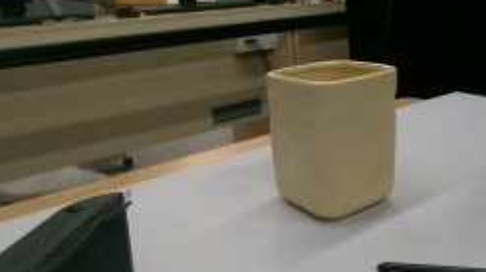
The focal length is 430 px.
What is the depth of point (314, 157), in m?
0.31
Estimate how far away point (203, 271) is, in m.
0.29
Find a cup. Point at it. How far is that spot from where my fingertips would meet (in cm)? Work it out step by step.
Where the fingertips would meet: pixel (329, 208), depth ≈ 11.4 cm
Cup: pixel (330, 96), depth ≈ 29.2 cm
Ahead = object depth - fingertip depth = 29.2 - 11.4 = 17.8 cm
Right of the fingertips ≈ 1.6 cm
Down from the fingertips ≈ -6.4 cm
Straight-line distance = √(ahead² + right² + down²) = √(17.8² + 1.6² + (-6.4)²) = 19.0 cm
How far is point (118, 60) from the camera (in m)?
1.35
